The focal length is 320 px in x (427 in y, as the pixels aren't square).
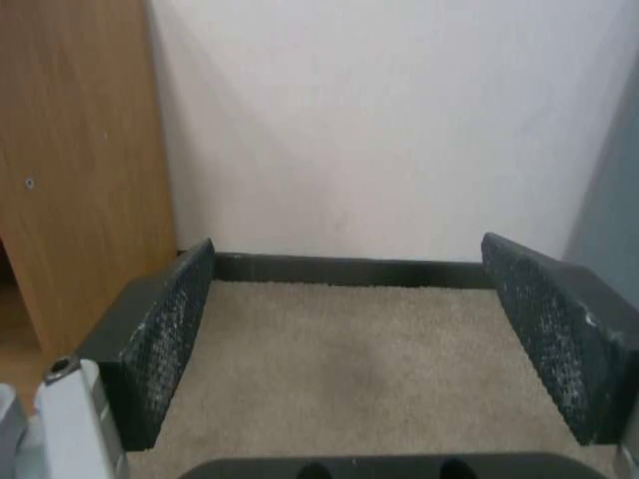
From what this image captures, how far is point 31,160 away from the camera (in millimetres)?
317

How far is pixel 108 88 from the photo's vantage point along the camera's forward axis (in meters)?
0.433

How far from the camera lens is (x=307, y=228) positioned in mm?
690

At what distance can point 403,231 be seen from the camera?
701 millimetres

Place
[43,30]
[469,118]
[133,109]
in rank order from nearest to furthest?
[43,30] → [133,109] → [469,118]

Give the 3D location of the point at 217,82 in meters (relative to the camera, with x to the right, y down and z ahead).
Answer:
(-0.181, -0.210, 0.573)

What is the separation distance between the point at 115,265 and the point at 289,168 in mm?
322

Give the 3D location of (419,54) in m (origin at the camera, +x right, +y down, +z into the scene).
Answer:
(0.179, -0.246, 0.570)

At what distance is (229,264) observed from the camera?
70.9 centimetres

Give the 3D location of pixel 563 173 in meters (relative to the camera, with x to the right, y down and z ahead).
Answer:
(0.512, -0.103, 0.668)

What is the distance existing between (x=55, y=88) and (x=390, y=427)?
553 millimetres

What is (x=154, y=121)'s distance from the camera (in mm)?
561

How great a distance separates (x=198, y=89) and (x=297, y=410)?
45.0 centimetres

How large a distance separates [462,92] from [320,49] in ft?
0.893

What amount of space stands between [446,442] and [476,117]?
0.443 m

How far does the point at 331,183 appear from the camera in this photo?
25.75 inches

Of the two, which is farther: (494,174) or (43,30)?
(494,174)

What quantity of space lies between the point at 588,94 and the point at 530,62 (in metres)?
0.134

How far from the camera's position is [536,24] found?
21.97 inches

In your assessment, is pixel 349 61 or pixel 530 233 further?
pixel 530 233

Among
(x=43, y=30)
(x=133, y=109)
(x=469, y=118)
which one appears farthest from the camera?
(x=469, y=118)

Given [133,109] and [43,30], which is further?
[133,109]

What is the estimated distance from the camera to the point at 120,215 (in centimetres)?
47.2
